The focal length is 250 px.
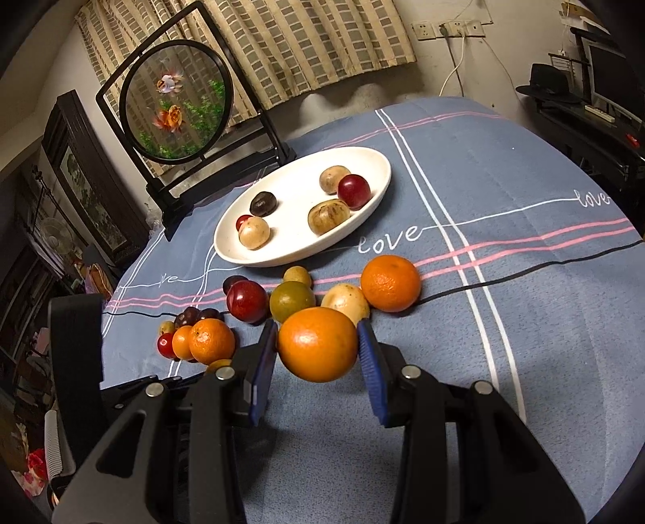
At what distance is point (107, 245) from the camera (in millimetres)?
1405

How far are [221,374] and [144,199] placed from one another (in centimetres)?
179.1

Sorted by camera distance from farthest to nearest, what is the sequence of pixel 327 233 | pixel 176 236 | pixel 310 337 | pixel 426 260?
1. pixel 176 236
2. pixel 327 233
3. pixel 426 260
4. pixel 310 337

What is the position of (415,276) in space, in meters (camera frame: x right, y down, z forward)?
(0.067, 0.009, 0.163)

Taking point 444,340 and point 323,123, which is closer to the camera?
point 444,340

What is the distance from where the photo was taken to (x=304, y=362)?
10.0cm

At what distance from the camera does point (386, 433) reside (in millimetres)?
120

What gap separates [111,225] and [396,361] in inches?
75.64

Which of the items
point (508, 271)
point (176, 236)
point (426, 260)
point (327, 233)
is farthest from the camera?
point (176, 236)

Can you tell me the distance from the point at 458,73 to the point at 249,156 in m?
0.965

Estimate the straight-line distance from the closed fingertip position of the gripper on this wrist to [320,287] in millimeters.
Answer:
102

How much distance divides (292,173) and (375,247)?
0.795ft

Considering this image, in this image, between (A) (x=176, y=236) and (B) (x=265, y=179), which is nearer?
(B) (x=265, y=179)

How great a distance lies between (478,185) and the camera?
217 mm

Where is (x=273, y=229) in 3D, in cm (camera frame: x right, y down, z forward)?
(-6.1, -4.5, 32.8)

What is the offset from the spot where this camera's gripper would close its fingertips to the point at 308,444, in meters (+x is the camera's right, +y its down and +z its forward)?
(-0.008, 0.083, 0.003)

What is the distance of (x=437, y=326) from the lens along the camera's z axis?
154 millimetres

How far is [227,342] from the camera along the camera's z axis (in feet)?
0.672

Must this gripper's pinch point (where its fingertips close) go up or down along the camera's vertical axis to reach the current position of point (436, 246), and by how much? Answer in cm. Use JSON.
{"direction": "up", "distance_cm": 5.0}

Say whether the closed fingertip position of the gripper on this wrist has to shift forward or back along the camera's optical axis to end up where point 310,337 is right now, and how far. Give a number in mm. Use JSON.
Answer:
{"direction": "back", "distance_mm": 28}

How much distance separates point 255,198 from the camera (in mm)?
368

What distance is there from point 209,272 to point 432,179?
1.041 ft

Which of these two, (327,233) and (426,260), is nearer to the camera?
(426,260)

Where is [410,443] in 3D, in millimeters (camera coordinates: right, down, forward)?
(23, 46, 47)

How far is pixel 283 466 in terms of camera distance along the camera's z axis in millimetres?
123

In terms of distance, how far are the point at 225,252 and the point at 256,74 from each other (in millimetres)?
869

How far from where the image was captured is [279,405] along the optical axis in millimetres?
162
